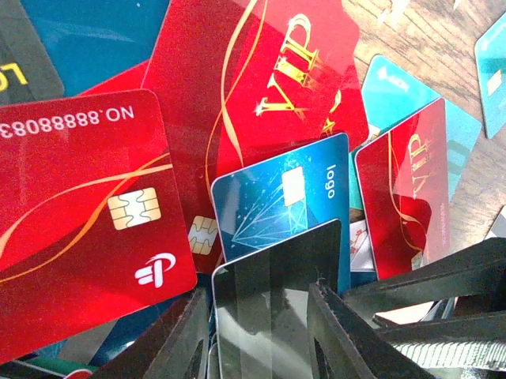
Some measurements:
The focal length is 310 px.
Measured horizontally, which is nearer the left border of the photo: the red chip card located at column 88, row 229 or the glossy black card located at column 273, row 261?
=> the red chip card
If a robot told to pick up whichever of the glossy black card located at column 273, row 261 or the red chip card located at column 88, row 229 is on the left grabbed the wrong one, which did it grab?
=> the glossy black card
